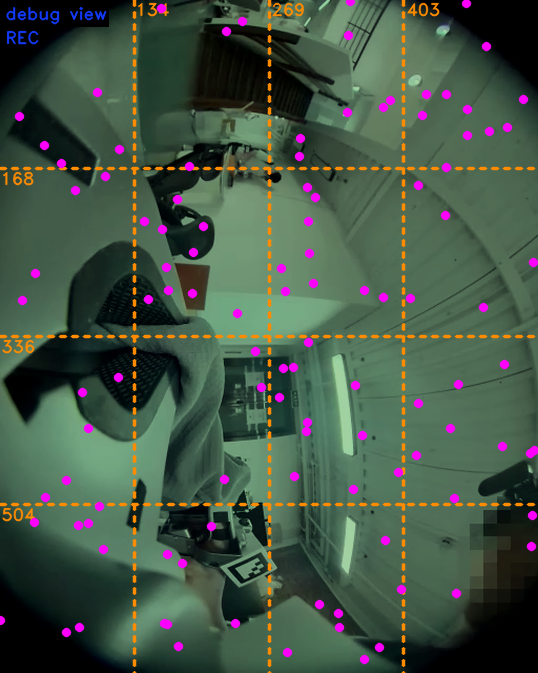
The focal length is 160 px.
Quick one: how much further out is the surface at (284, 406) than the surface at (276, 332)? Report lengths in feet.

4 feet

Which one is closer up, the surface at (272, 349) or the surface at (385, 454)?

the surface at (385, 454)

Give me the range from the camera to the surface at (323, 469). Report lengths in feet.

7 feet

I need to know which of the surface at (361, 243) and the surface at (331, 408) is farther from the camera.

the surface at (331, 408)

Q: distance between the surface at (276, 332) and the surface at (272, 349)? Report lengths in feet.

4 feet

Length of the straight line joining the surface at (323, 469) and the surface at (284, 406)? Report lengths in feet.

5 feet

